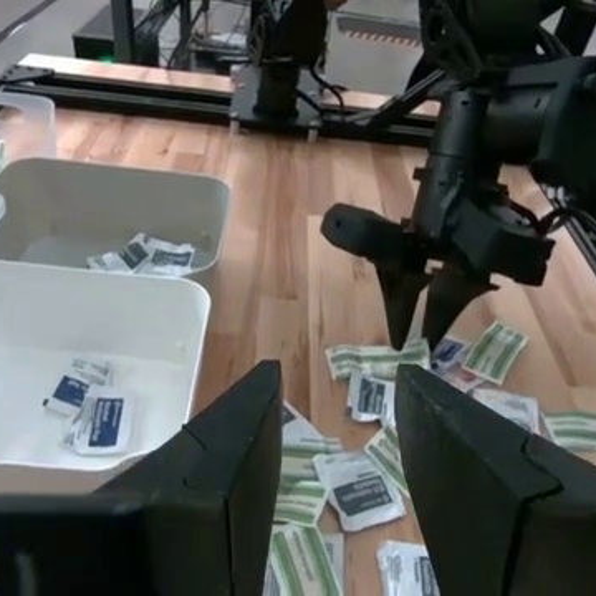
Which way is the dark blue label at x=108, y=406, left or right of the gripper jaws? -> Left.
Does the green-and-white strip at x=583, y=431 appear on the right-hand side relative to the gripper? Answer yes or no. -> Yes.
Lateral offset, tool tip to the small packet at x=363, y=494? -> Right by 3.2 cm.
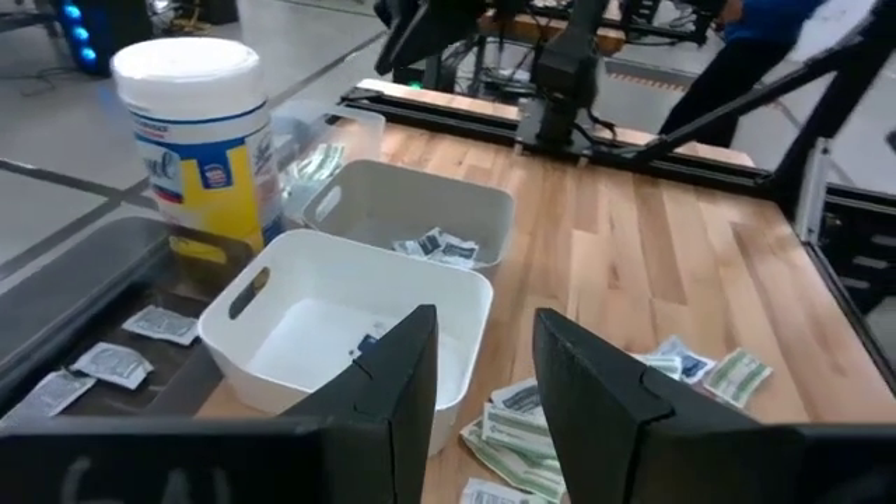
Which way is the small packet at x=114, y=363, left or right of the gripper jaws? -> Left.
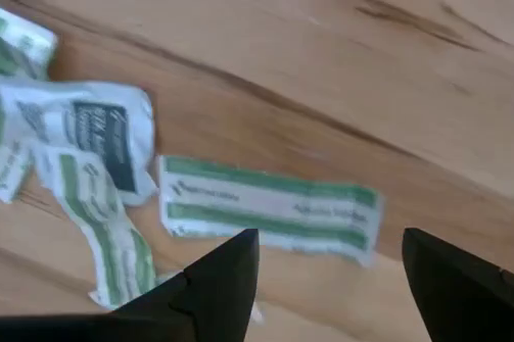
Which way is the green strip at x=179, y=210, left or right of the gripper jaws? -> Left.
